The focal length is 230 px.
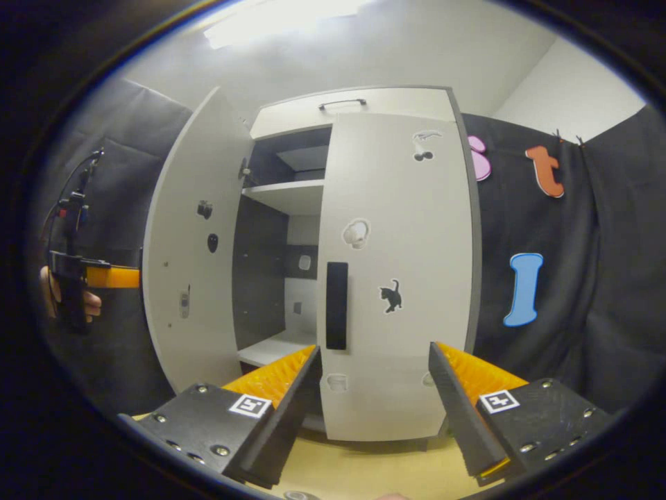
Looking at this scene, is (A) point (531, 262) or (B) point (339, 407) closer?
(B) point (339, 407)

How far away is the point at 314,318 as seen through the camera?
2.207ft

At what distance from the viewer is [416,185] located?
35.2cm

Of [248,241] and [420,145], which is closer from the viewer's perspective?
[420,145]

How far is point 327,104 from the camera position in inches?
17.38

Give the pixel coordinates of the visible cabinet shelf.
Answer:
[270, 347]

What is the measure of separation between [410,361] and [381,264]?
200 millimetres

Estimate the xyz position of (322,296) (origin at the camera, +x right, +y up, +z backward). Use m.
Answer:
(-0.018, -0.088, -0.365)

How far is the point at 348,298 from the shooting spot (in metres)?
0.365

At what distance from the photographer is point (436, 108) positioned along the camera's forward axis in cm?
36.3

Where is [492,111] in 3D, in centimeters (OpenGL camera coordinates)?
(158.3, 173.1, -144.9)

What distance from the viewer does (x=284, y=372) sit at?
106 millimetres

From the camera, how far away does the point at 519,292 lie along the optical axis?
1.855 ft

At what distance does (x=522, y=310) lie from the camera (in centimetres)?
55.6

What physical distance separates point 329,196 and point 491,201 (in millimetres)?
594

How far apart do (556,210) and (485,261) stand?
0.427 meters

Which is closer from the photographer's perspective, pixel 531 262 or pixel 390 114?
pixel 390 114

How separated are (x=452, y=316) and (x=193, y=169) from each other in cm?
55.3
